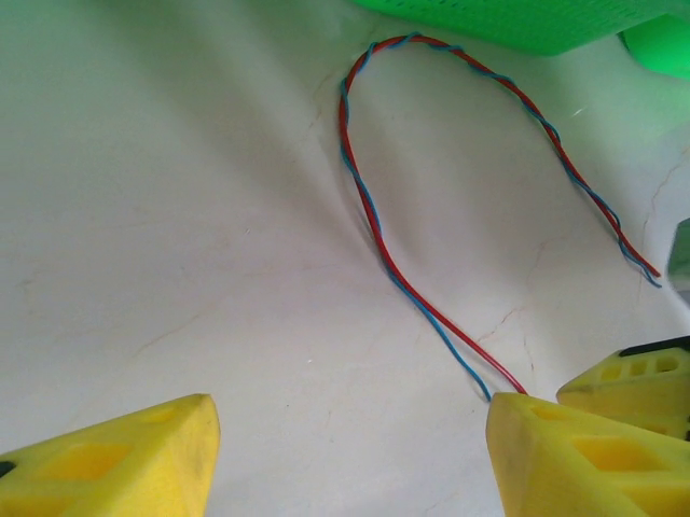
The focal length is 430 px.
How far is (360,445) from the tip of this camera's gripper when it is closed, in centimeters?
11.5

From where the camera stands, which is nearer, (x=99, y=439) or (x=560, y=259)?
(x=99, y=439)

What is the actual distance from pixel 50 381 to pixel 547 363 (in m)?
0.252

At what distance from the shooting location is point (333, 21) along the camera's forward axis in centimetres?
22.5

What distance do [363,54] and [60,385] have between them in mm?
207

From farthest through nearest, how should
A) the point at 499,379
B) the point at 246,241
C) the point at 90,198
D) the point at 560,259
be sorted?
the point at 560,259
the point at 499,379
the point at 246,241
the point at 90,198

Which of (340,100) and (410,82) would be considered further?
(410,82)

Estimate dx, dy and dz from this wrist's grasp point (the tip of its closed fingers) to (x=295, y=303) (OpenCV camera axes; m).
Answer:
(-0.024, -0.014, 0.099)

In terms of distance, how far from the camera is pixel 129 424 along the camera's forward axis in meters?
0.077

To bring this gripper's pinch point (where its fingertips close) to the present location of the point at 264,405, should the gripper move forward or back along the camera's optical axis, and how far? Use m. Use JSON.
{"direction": "forward", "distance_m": 0.086}

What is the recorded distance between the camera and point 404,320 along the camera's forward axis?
216 mm

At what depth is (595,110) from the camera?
1.045 ft

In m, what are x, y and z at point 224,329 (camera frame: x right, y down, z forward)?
(-0.051, 0.030, 0.177)

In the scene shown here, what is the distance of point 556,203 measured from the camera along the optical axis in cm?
28.2

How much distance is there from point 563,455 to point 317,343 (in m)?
0.138

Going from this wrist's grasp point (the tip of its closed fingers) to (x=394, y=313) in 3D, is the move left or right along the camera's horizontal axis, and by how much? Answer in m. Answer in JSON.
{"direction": "right", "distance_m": 0.023}

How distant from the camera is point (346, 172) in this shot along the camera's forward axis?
21.5 cm

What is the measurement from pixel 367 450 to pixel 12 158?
188 mm

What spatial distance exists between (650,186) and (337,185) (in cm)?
27.9

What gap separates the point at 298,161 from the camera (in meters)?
0.204

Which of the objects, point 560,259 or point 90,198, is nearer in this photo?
point 90,198

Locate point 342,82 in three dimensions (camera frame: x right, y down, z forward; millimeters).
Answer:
(-2, -92, 221)

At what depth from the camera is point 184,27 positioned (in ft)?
0.620

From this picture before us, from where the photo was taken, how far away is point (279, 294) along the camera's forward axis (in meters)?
0.190

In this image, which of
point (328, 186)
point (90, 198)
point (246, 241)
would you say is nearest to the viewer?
point (90, 198)

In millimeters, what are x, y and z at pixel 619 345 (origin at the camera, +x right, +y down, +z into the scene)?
(188, 60, 289)

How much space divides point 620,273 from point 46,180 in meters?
0.343
